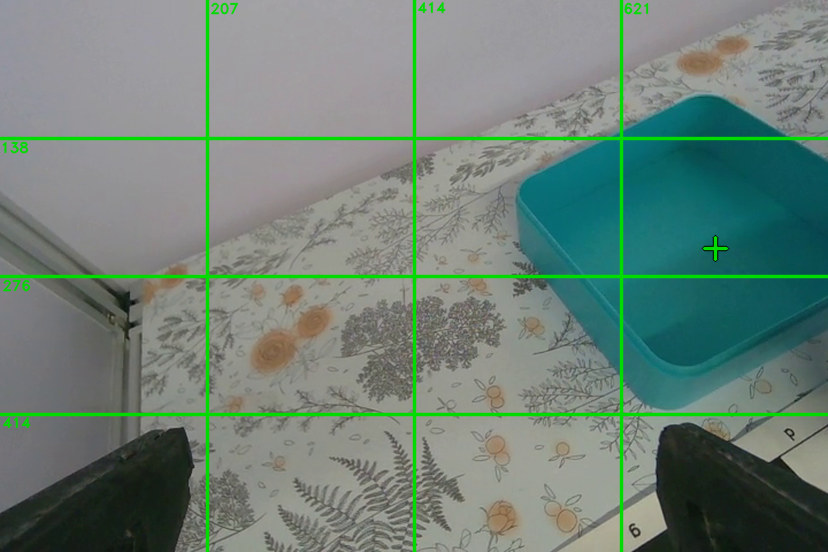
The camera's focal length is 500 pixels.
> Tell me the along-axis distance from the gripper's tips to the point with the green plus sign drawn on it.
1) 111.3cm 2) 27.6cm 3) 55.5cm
2
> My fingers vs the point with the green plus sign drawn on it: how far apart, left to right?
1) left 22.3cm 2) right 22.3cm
2
